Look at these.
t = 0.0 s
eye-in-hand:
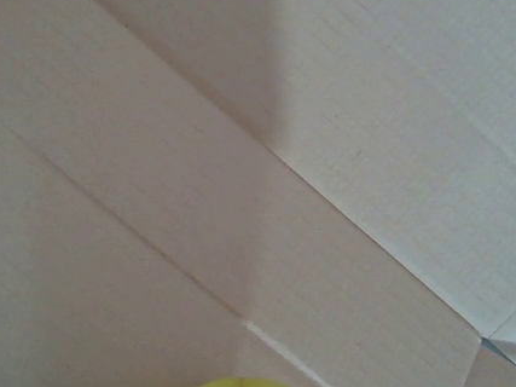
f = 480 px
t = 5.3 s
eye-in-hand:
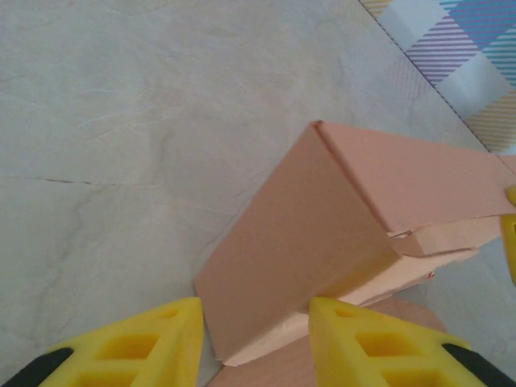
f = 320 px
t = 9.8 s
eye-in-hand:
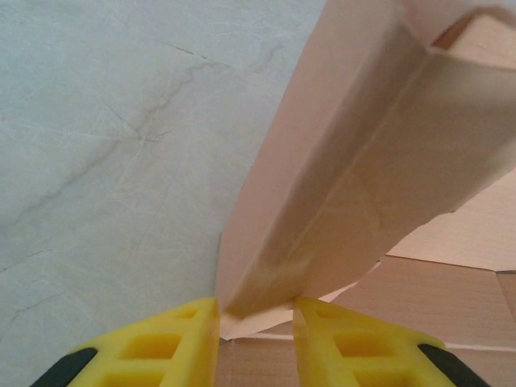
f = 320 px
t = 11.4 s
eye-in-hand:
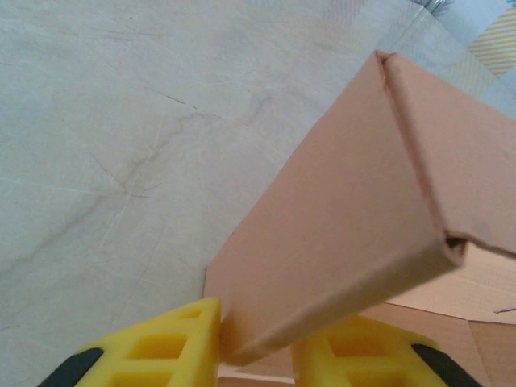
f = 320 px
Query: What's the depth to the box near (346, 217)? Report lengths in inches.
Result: around 2 in
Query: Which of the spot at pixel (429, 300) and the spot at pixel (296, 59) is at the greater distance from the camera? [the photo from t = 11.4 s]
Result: the spot at pixel (296, 59)
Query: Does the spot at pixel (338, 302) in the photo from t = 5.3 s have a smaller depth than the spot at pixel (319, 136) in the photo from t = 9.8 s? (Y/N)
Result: N
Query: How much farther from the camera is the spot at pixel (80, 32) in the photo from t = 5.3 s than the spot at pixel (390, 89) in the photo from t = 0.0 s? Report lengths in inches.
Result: 3 in
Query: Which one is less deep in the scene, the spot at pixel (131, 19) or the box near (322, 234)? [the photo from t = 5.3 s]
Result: the box near (322, 234)
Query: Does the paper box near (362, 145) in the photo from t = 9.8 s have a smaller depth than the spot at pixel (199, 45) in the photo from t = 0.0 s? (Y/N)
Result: Y
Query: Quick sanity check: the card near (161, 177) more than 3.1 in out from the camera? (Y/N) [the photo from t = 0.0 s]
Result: Y
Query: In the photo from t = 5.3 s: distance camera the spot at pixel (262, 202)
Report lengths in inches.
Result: around 4 in
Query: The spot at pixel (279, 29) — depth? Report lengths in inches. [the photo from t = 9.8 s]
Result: around 9 in
